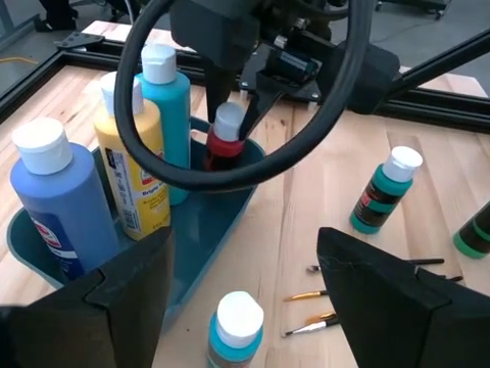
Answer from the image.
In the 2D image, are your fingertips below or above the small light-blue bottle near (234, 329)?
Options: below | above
above

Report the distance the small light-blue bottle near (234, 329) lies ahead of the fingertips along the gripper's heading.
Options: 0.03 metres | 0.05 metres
0.05 metres

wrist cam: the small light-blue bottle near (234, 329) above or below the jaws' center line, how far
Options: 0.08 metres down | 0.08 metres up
0.08 metres down

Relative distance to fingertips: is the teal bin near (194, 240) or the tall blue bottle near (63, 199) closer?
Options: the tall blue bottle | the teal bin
the tall blue bottle

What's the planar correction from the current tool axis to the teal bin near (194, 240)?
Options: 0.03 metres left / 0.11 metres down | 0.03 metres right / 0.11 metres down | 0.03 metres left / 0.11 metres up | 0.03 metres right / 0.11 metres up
0.03 metres left / 0.11 metres down

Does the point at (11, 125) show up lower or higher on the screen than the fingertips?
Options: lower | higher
higher

